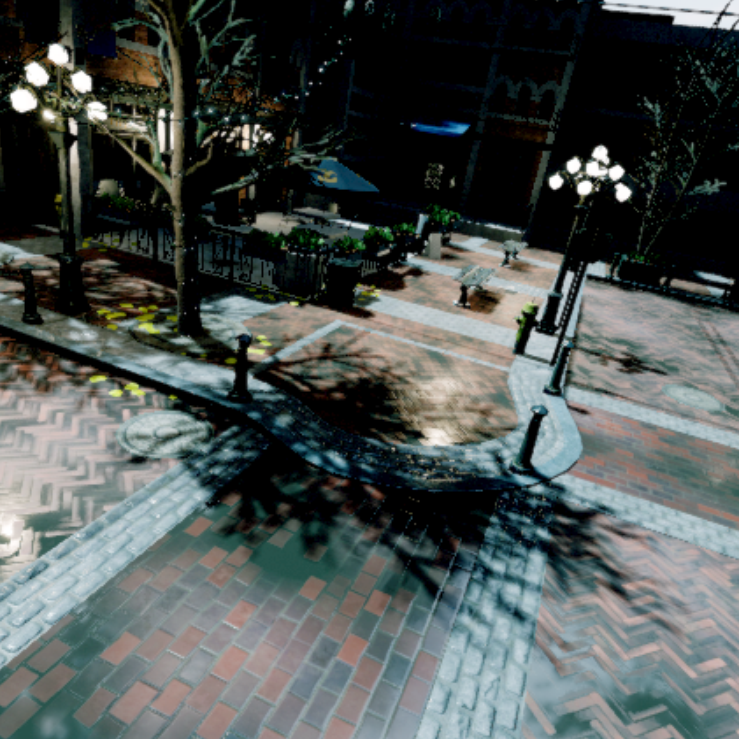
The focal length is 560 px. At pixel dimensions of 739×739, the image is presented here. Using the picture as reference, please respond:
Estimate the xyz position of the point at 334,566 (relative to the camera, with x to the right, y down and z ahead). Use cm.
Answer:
(-31, 170, 480)

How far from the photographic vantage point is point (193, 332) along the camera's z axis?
8.68 metres

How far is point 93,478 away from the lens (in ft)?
17.6

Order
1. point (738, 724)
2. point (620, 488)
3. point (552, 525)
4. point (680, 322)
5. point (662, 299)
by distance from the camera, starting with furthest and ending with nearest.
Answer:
point (662, 299) → point (680, 322) → point (620, 488) → point (552, 525) → point (738, 724)

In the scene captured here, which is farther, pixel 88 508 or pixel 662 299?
pixel 662 299

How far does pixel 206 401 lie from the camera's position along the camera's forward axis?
22.8 feet

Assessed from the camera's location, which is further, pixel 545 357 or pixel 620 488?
pixel 545 357

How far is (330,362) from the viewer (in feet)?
28.5

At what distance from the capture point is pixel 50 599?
3993 mm

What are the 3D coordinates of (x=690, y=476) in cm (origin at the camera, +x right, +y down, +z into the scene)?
(420, 141, 742)

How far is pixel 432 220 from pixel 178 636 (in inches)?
630

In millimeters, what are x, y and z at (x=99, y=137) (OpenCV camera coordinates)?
(-6354, -5420, 13185)

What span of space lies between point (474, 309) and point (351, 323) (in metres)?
3.72

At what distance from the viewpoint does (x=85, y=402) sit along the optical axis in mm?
6625

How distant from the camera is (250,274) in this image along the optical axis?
1174 centimetres

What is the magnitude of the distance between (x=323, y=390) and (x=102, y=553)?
3801 mm

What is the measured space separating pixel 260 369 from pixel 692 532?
18.7ft

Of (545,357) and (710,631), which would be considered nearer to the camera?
(710,631)

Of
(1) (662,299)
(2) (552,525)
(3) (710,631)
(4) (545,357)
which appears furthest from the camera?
(1) (662,299)

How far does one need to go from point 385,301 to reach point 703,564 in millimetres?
8115

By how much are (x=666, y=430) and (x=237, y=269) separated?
9.13 metres

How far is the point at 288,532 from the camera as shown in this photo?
5096 millimetres

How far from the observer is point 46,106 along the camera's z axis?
7576 millimetres
